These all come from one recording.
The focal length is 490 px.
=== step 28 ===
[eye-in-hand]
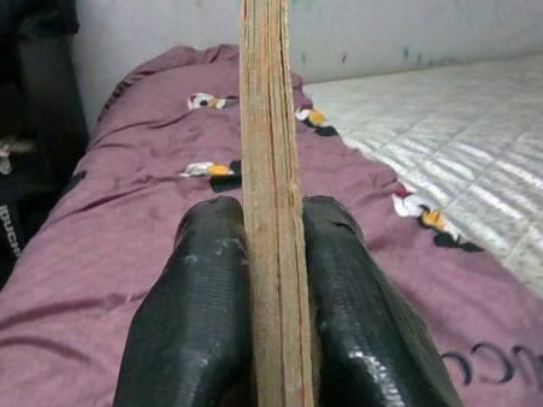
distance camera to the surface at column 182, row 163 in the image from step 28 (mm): 826
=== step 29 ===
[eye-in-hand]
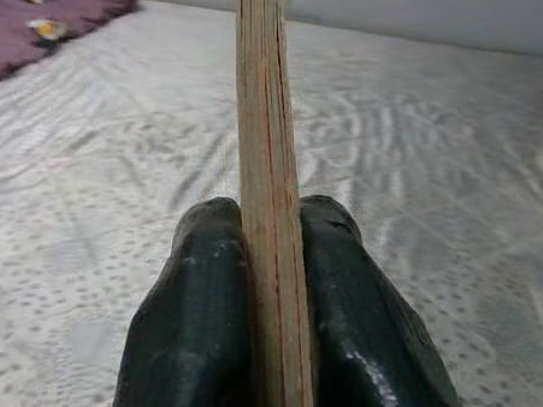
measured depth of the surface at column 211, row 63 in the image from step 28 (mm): 1335
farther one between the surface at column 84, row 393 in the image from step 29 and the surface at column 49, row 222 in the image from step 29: surface at column 49, row 222 in the image from step 29
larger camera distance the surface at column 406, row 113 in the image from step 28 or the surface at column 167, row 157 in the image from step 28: surface at column 406, row 113 in the image from step 28
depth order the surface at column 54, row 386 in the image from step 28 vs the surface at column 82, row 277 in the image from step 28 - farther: surface at column 82, row 277 in the image from step 28
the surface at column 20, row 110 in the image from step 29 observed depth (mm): 787
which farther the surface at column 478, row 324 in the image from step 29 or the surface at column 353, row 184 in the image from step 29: surface at column 353, row 184 in the image from step 29
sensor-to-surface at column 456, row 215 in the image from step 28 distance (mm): 608
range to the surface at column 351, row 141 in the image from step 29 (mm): 830
